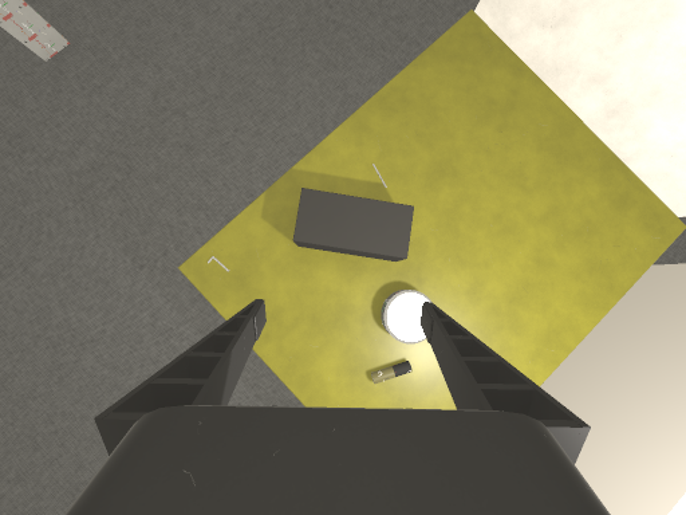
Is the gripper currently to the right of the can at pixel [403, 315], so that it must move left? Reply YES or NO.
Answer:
NO
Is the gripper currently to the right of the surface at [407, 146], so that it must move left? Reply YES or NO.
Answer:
NO
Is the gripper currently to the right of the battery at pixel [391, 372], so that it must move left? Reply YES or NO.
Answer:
NO
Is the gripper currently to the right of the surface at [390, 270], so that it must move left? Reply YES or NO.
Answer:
NO
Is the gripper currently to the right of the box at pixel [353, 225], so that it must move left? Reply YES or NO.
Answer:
NO
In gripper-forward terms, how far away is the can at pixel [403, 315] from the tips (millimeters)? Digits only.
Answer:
259
